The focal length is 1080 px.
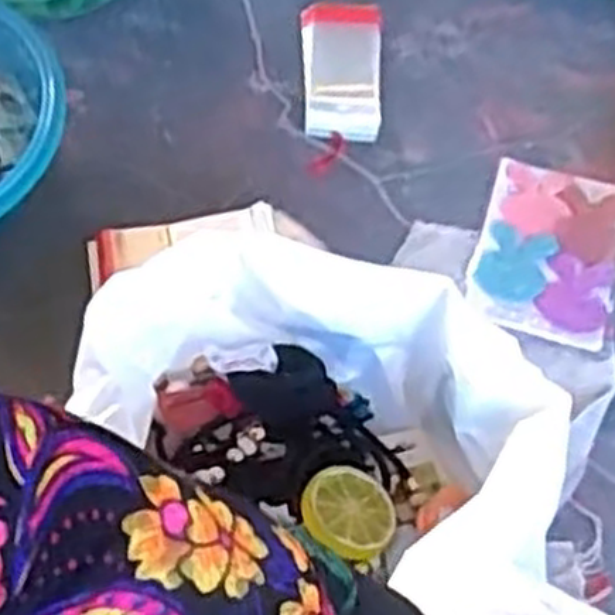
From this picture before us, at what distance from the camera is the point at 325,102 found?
31.44 inches

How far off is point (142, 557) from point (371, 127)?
0.570 metres

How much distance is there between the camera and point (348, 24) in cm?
84.2

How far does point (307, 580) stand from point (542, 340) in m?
0.426

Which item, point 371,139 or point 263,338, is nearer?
point 263,338

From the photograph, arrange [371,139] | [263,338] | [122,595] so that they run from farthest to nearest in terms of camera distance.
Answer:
[371,139], [263,338], [122,595]

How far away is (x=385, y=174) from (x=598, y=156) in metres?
0.155

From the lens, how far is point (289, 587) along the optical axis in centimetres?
30.3

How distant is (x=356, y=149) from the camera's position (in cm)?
78.3

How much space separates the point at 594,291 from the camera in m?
0.730

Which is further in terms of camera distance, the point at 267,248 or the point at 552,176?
the point at 552,176

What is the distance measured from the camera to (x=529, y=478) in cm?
51.0

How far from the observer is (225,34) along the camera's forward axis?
0.846 m

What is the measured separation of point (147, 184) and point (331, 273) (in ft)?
0.852

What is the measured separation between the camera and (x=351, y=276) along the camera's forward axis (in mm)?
559

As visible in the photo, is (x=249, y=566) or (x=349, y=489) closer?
(x=249, y=566)

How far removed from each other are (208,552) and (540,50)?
0.670m

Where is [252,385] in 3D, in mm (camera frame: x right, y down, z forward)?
(-30, 43, 591)

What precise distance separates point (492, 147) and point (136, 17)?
294mm

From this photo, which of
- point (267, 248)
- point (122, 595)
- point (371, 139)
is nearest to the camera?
point (122, 595)

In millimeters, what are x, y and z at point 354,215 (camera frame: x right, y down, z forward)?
(32, -63, 762)

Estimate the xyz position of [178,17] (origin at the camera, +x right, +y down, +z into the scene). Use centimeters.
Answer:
(-10.1, -22.4, 85.8)

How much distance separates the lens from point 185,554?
0.275 metres
